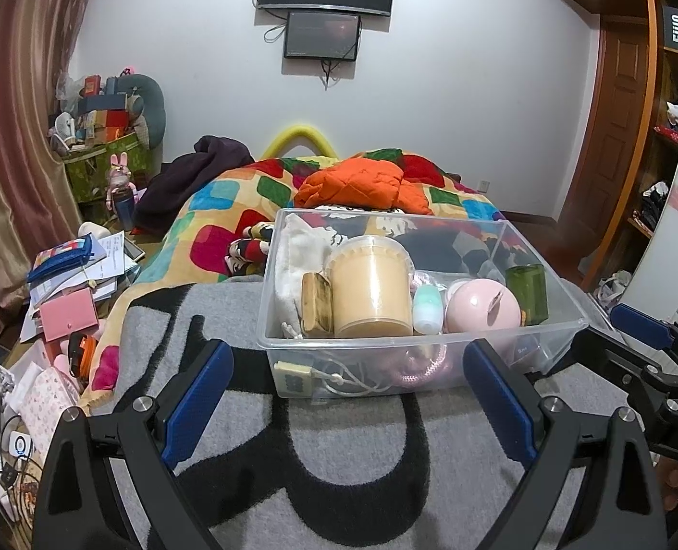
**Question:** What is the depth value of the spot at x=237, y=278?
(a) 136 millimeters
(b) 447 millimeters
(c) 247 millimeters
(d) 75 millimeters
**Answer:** (b)

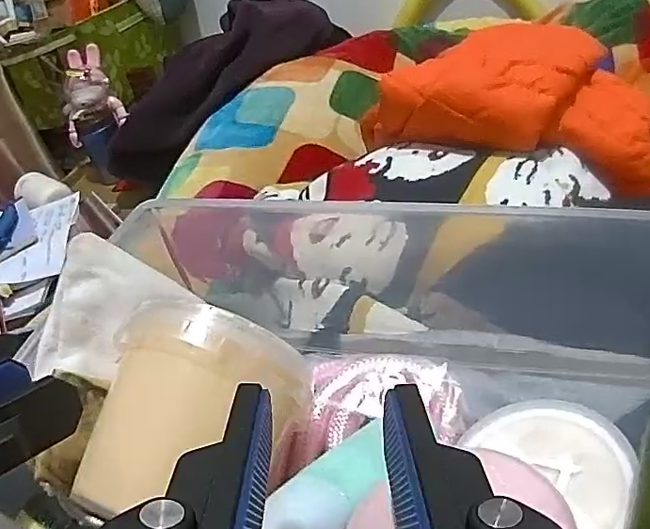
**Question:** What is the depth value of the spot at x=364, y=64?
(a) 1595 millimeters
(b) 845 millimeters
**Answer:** (b)

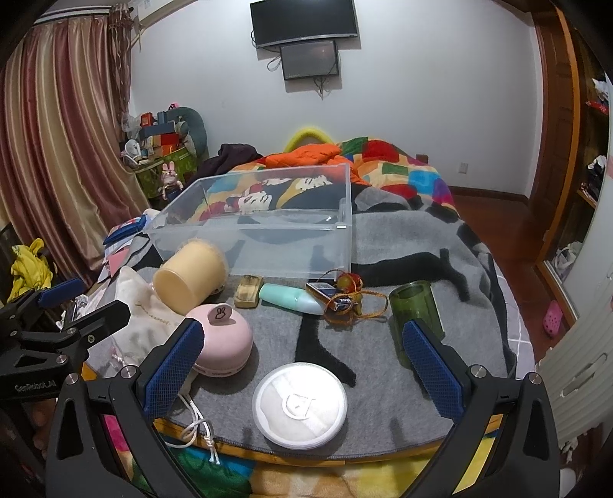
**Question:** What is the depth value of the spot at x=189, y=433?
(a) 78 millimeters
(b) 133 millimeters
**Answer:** (b)

